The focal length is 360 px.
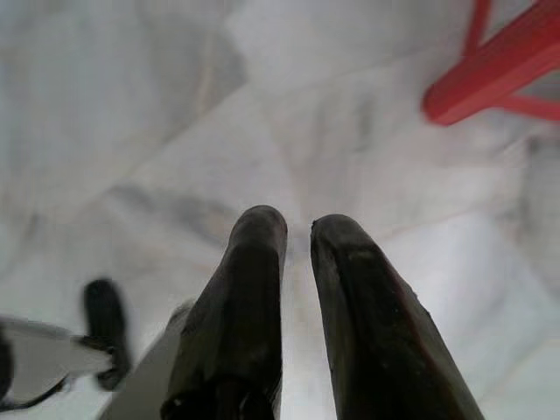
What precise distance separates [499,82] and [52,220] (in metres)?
0.767

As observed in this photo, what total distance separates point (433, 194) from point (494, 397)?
0.393 m

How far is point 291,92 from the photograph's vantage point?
65.3 cm

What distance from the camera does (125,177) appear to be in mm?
654

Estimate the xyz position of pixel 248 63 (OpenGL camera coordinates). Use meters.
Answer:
(-0.056, 0.268, -0.656)

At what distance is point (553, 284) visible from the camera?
64.8 centimetres

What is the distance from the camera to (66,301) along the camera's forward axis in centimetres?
64.6

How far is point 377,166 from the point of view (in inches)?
25.46

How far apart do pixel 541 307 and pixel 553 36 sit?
0.492 meters

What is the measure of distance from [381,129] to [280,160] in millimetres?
195

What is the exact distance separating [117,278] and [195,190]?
0.709ft

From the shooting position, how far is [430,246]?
25.40 inches

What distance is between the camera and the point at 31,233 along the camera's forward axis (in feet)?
2.136

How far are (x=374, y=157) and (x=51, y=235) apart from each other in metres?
0.615

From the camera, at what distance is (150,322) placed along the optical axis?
646 millimetres

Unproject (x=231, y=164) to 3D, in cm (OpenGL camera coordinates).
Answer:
(-8.8, 7.9, -65.1)

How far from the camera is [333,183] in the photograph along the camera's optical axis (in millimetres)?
648

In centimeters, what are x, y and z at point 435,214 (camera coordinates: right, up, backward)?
(28.7, -1.5, -64.5)
